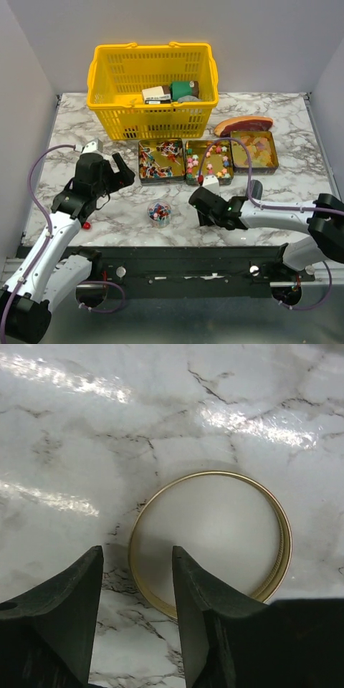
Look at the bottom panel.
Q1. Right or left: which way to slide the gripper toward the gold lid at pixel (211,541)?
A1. Right.

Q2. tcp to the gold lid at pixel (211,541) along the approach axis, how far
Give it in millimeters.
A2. Roughly 10 mm.

